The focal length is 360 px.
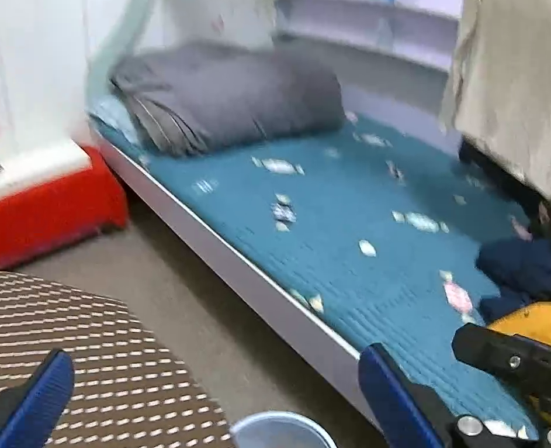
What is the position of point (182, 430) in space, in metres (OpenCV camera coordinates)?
(-0.059, 0.141, 0.210)

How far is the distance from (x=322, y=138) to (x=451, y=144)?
0.620 meters

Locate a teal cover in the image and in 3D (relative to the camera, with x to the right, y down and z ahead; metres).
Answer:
[358, 233], at (0.217, 0.023, 0.921)

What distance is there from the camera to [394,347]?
61.5 centimetres

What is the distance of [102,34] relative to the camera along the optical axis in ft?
4.351

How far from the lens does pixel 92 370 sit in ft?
0.776

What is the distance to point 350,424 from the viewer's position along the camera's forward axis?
89.8 centimetres

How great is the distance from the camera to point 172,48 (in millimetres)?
1505

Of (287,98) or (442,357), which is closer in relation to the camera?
(442,357)

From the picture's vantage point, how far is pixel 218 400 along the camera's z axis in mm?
922

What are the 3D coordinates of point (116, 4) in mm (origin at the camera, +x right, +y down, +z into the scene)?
(-665, -1019, 1293)

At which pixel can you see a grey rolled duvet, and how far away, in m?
[228,99], 1.211 m

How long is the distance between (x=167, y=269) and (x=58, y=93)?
0.943 m

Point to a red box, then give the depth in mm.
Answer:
(35, 222), 1172 mm

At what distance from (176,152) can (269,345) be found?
2.323ft

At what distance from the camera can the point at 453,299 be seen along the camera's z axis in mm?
735

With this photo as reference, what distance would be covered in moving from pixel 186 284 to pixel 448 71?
1394 mm

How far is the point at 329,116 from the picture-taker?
1513 millimetres

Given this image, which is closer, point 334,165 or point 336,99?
point 334,165

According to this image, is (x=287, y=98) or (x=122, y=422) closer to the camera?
(x=122, y=422)
